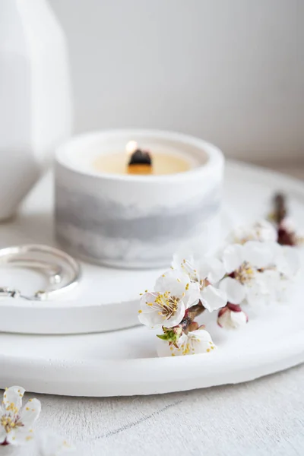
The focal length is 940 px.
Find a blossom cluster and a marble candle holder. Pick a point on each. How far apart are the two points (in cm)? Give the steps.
Blossom cluster: pixel (217, 289), depth ≈ 44.2 cm
Marble candle holder: pixel (137, 200), depth ≈ 49.0 cm
Difference across the image ≈ 5.8 cm
Depth difference = 49.0 - 44.2 = 4.8 cm
Total distance = sqrt(difference across the image^2 + depth difference^2) = sqrt(5.8^2 + 4.8^2) = 7.5 cm
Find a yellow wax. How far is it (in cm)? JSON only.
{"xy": [156, 163], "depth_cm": 55.1}
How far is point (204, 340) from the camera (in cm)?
43.0
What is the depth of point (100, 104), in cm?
68.6
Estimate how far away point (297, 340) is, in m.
0.45
